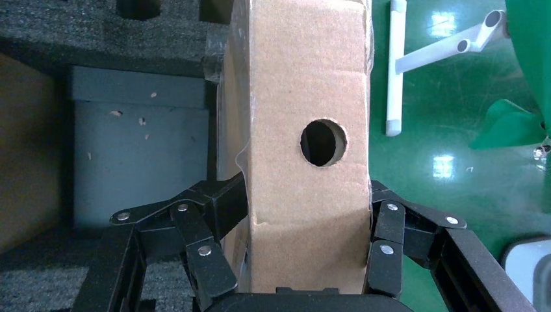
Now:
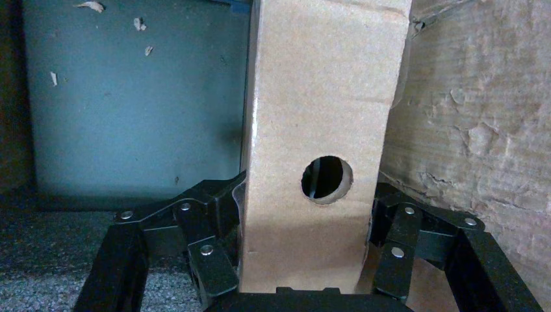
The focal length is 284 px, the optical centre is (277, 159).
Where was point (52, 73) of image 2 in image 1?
[89, 153]
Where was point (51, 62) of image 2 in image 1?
[88, 147]
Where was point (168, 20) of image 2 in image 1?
[159, 118]
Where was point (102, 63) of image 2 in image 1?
[119, 145]
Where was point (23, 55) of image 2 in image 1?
[73, 144]
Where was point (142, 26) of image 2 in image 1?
[143, 122]
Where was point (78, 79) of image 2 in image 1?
[104, 155]
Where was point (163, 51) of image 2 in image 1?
[156, 136]
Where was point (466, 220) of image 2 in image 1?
on the gripper
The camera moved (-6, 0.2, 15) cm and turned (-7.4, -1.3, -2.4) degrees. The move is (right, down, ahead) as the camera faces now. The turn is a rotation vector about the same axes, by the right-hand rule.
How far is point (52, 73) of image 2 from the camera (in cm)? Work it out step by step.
Same point in image 1: (89, 153)
Lens distortion: small
Without the rotation = (89, 153) rotated by (7.4, 1.3, 2.4) degrees = (97, 109)
Shift in x = 97 - 52 = 45 px
Pixels from centre = 97 - 277 = -180 px
Depth = (focal length × move right - pixels from centre × move ahead) / shift = (284 × (-6) - (-180) × 15) / 45 = (-1704 - (-2700)) / 45 = 996 / 45 = 22.1 cm
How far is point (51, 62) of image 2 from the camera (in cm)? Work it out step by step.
Same point in image 1: (88, 147)
Lens distortion: small
Without the rotation = (88, 147) rotated by (7.4, 1.3, 2.4) degrees = (96, 102)
Shift in x = 96 - 51 = 45 px
Pixels from centre = 96 - 277 = -181 px
Depth = (focal length × move right - pixels from centre × move ahead) / shift = (284 × (-6) - (-181) × 15) / 45 = (-1704 - (-2715)) / 45 = 1011 / 45 = 22.5 cm
